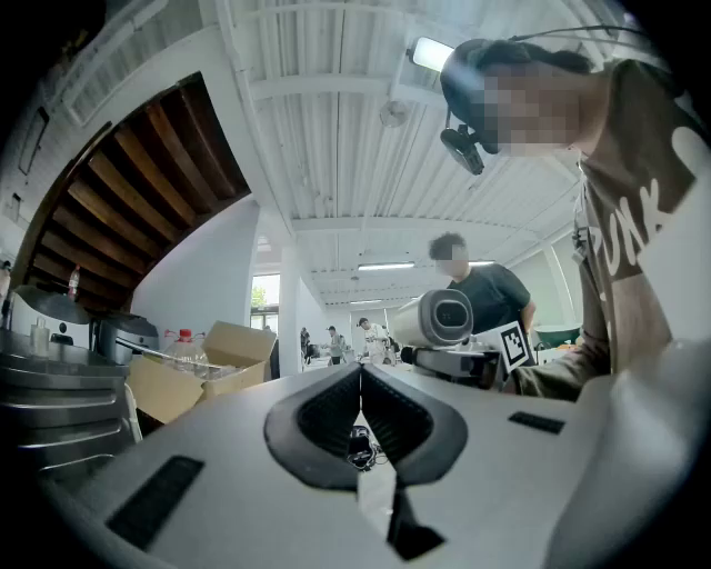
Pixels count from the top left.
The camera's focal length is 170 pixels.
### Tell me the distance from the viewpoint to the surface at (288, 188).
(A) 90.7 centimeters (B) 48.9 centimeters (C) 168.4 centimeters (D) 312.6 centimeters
(C)

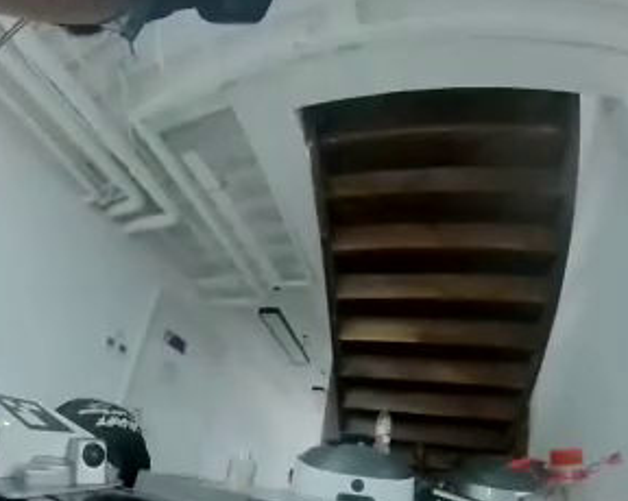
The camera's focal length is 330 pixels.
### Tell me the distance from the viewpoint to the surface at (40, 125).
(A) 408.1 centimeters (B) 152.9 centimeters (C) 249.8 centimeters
(B)

